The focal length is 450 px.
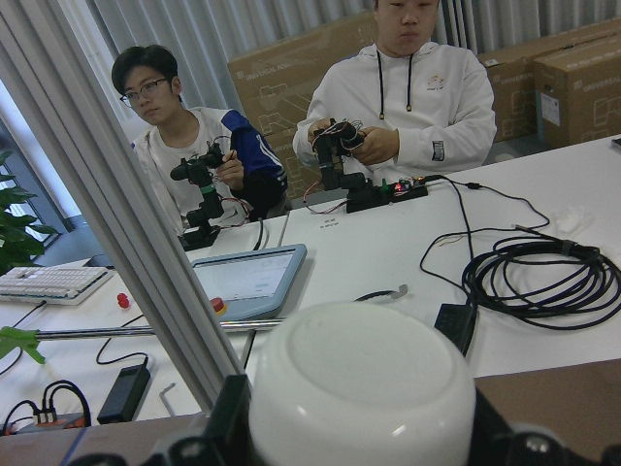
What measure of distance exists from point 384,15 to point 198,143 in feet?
2.345

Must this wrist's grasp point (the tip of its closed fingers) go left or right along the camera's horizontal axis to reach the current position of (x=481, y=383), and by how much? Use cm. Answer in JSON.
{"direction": "right", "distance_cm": 17.6}

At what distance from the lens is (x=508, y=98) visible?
2.692 m

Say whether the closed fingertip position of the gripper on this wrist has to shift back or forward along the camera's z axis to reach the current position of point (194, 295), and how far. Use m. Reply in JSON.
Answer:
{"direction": "forward", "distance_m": 0.295}

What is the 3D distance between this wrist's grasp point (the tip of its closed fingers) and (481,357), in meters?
0.530

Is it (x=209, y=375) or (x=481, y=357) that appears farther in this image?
(x=481, y=357)

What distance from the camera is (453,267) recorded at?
81.2 cm

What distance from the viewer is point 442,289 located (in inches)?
30.30

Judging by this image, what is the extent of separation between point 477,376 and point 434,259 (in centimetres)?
28.2

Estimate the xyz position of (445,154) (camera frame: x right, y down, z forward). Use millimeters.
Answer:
(369, -216, 1249)

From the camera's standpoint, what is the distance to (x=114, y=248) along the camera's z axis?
42.5 centimetres

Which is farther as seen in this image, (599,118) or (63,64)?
(599,118)

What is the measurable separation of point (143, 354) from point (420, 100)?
991 millimetres

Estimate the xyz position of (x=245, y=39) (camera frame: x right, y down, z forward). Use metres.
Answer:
(-0.452, -1.295, 3.018)

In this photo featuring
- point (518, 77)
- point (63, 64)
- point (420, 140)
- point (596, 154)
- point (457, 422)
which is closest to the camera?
point (457, 422)

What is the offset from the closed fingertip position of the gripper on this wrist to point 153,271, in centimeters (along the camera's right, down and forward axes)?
(-16.5, -2.1, 27.5)

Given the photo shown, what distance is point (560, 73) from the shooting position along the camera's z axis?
89.54 inches

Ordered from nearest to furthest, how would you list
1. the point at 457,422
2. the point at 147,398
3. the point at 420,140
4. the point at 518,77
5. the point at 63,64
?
the point at 457,422 < the point at 63,64 < the point at 147,398 < the point at 420,140 < the point at 518,77

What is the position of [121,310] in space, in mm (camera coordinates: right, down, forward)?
(-429, 174, 1016)

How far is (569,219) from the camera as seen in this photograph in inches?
32.13

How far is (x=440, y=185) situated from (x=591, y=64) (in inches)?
67.22

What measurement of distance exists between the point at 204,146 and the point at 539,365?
1.238 metres

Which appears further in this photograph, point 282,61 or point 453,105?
point 282,61

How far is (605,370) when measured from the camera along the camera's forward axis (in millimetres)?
472

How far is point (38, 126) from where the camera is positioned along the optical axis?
37.2cm

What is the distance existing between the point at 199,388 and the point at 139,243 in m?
0.199

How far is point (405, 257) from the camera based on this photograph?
2.880 feet
